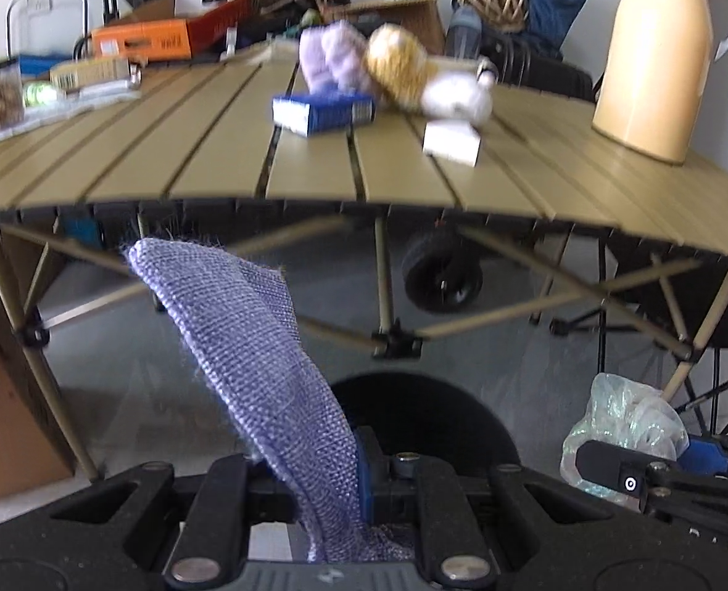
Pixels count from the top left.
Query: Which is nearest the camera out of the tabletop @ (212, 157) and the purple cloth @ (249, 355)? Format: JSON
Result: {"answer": "purple cloth"}
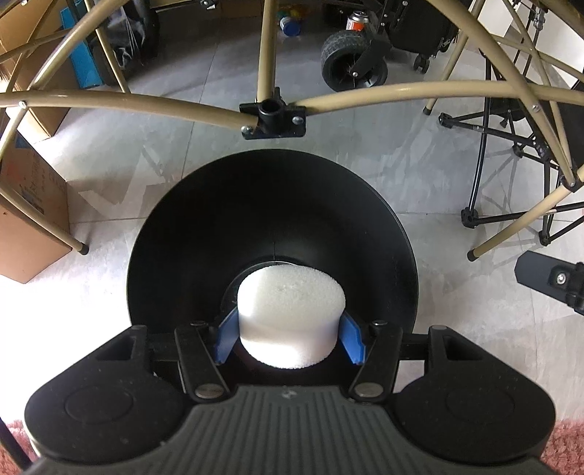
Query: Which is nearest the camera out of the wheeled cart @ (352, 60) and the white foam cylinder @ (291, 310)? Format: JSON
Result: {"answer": "white foam cylinder"}
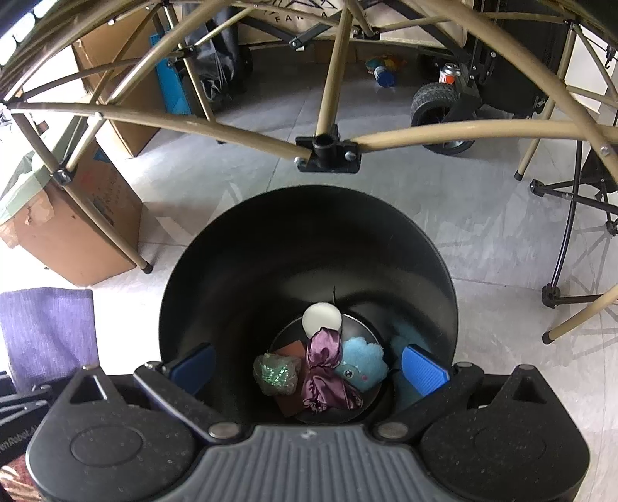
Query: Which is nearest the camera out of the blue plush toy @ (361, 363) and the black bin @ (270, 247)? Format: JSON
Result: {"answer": "black bin"}
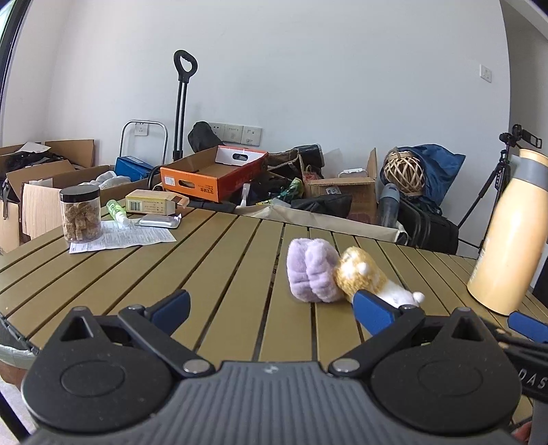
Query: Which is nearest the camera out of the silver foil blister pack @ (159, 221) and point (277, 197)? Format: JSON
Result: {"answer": "silver foil blister pack @ (159, 221)"}
